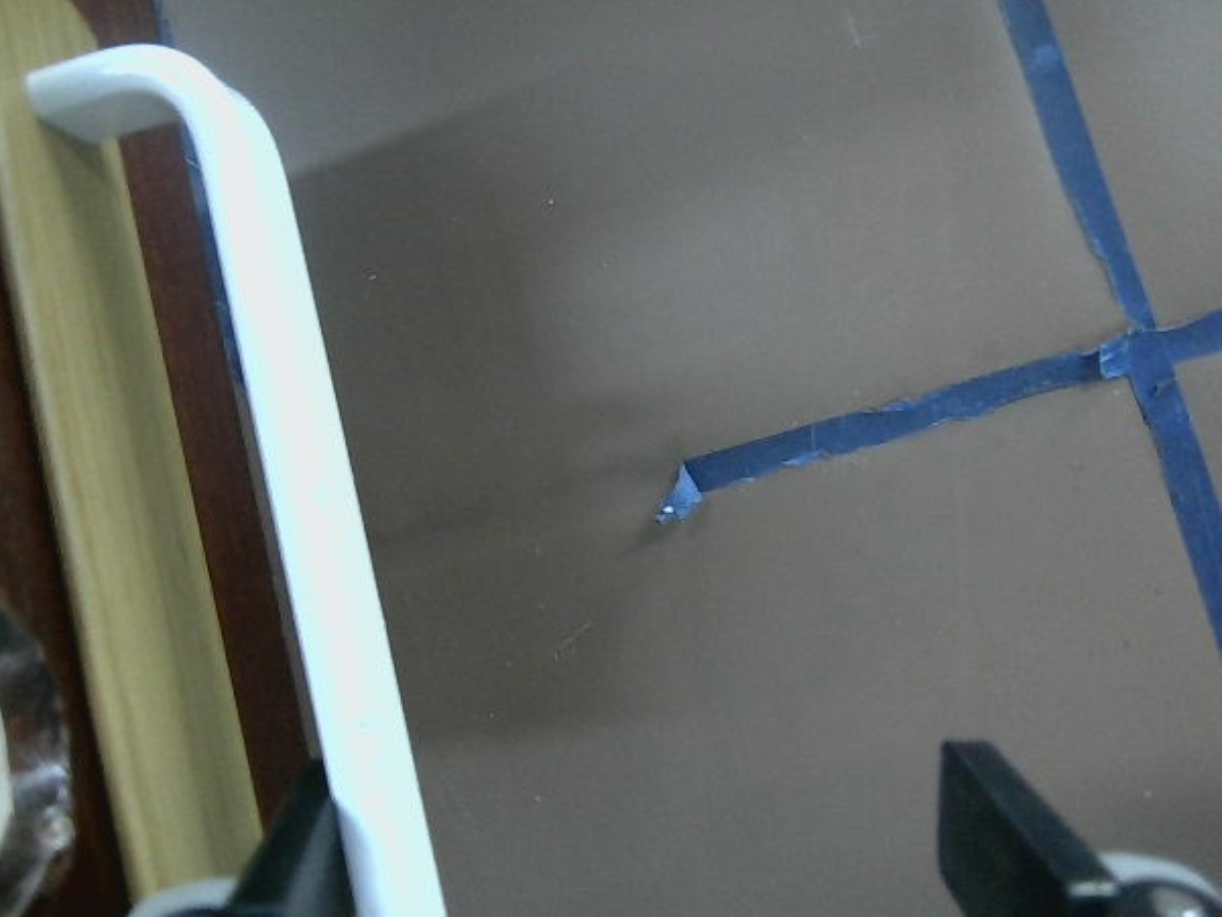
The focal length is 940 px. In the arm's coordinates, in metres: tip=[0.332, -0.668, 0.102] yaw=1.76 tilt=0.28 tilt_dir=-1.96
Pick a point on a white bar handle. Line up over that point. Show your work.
White bar handle: at (116, 92)
Where the gripper would land: (708, 662)
Offset right in the image: about -0.076 m
Offset up in the image: about 0.112 m
Image right, in the arm's axes = (cos(yaw), sin(yaw)) = (cos(1.76), sin(1.76)) = (-0.188, 0.982)
Image up, in the arm's axes = (-sin(yaw), cos(yaw)) = (-0.982, -0.188)
Move = offset right * image right + offset up * image up = -0.076 * (-0.188, 0.982) + 0.112 * (-0.982, -0.188) = (-0.096, -0.096) m
Target = tip + move = (0.332, -0.668) + (-0.096, -0.096) = (0.236, -0.764) m
Distance to move = sqrt((-0.096)^2 + (-0.096)^2) = 0.136 m
Lined up to begin with (within 0.02 m)? 0.136 >= 0.02, so no
